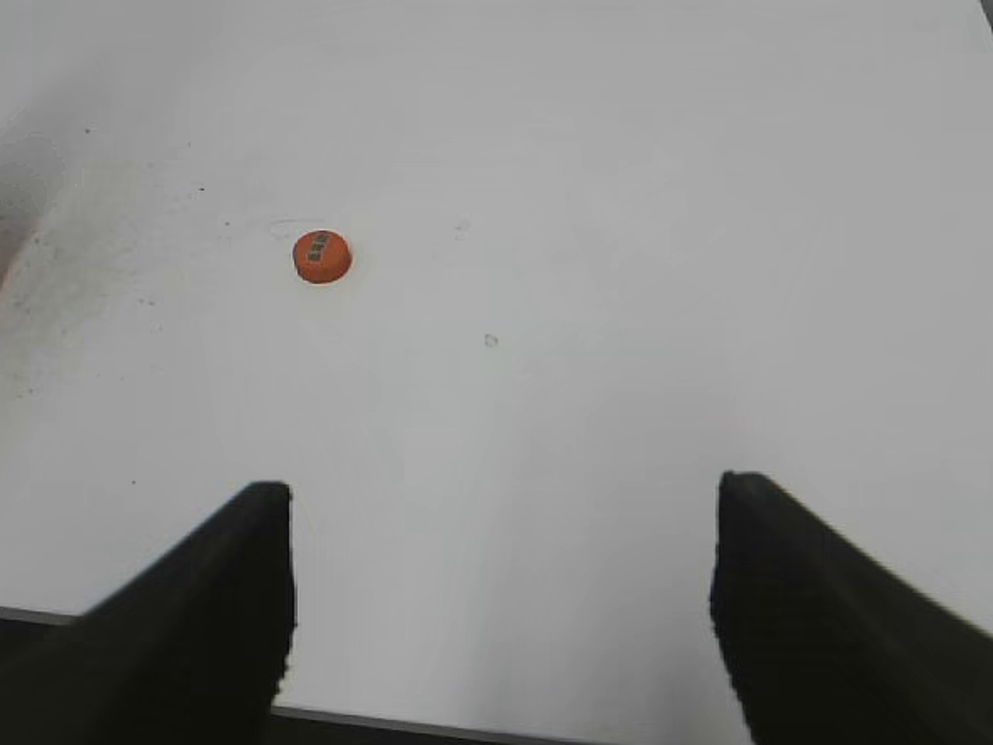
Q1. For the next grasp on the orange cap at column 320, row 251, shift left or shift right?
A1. Left, I think.

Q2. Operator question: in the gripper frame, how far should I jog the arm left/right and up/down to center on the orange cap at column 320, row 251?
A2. Move the gripper 9.2 cm to the left and 4.8 cm down.

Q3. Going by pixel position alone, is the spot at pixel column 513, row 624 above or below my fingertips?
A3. The spot at pixel column 513, row 624 appears below the fingertips in the frame.

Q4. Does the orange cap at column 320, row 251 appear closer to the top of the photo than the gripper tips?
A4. Yes.

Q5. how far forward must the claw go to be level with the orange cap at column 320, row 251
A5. Roughly 32.0 cm ahead of the tips.

